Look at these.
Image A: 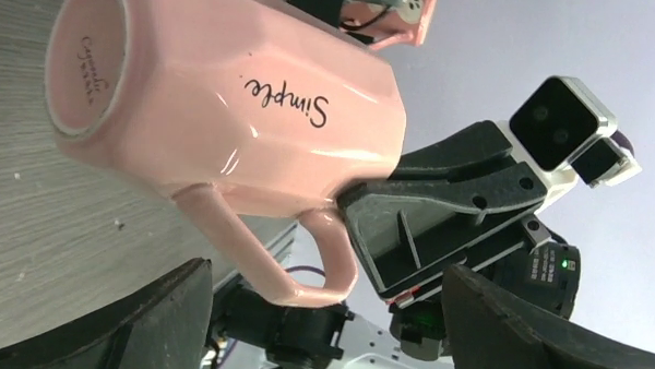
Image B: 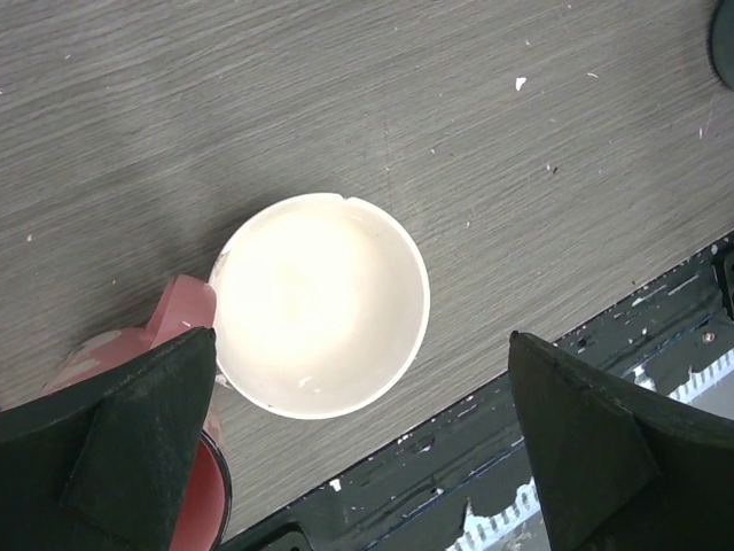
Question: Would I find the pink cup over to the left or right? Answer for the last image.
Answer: Left.

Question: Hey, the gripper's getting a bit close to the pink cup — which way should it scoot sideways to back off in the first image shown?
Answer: Right.

